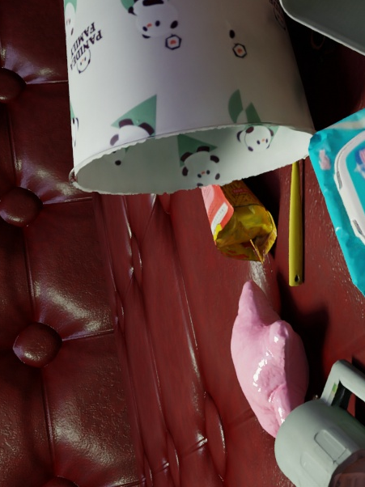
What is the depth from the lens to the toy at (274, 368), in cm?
84.1
